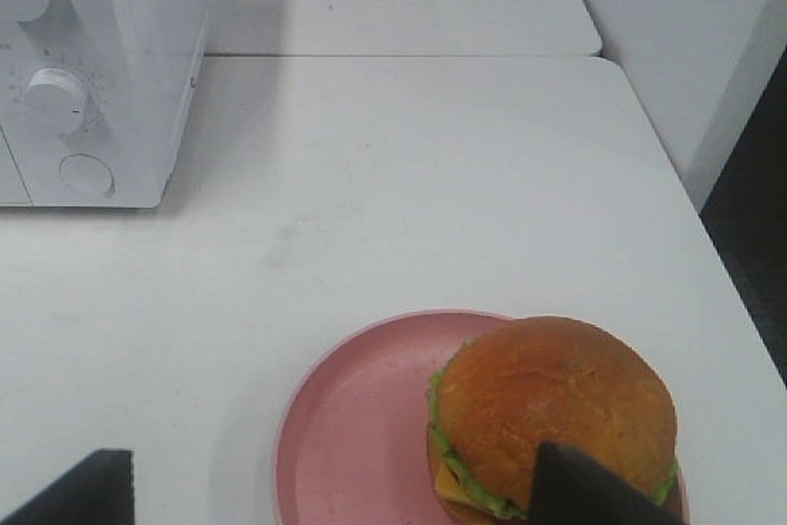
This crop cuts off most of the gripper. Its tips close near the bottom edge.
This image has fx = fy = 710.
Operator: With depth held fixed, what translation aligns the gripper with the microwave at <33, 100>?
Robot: 17.3 cm to the left and 3.9 cm up.
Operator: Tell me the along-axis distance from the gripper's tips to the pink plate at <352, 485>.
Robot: 22.0 cm.
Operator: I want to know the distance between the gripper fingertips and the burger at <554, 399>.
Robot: 20.2 cm.
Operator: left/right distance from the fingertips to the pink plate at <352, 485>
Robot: 1.5 cm to the right.
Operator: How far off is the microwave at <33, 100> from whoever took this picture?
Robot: 43.3 cm.
